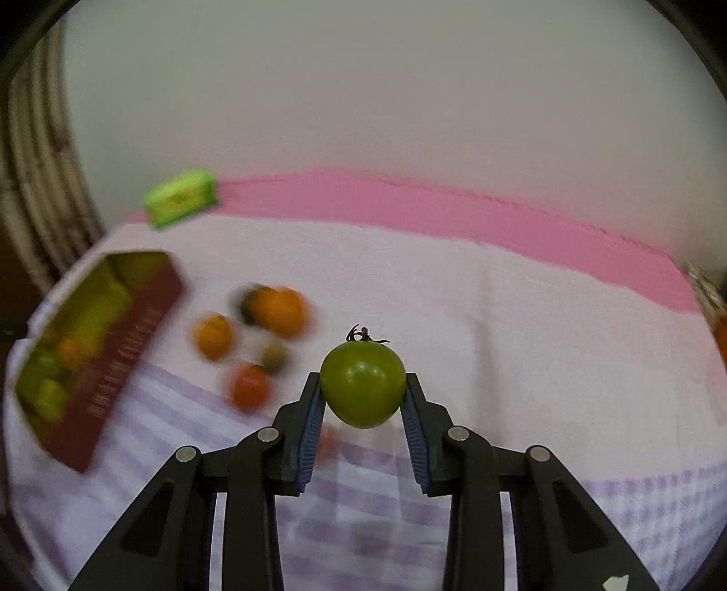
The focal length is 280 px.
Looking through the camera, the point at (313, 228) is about 32.5 cm away.
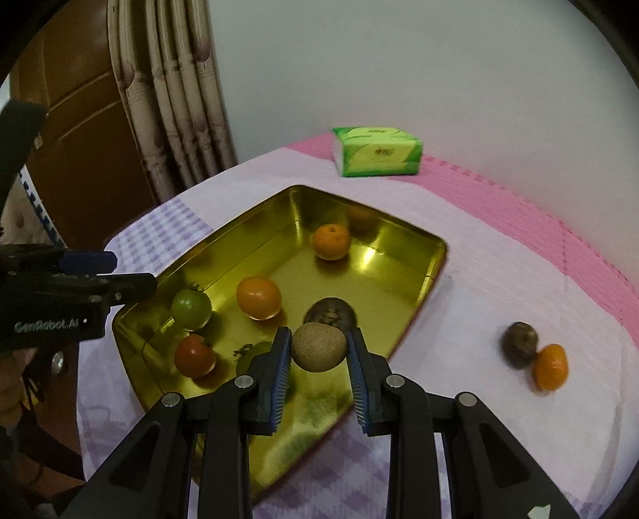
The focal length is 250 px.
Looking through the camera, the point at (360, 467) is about 11.6 cm away.
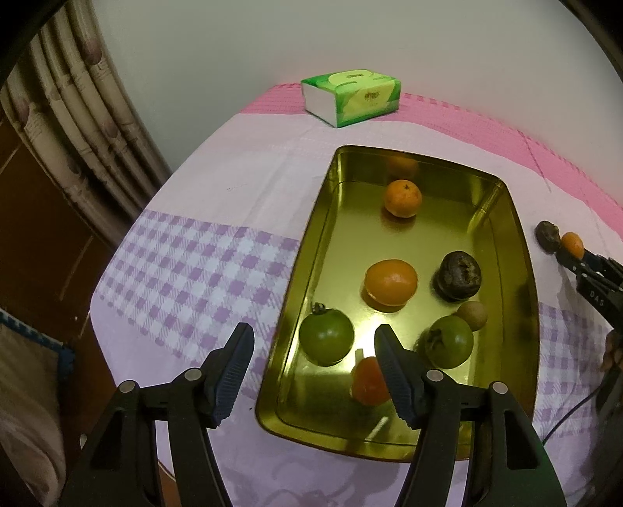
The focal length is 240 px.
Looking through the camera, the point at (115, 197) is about 68.1 cm away.
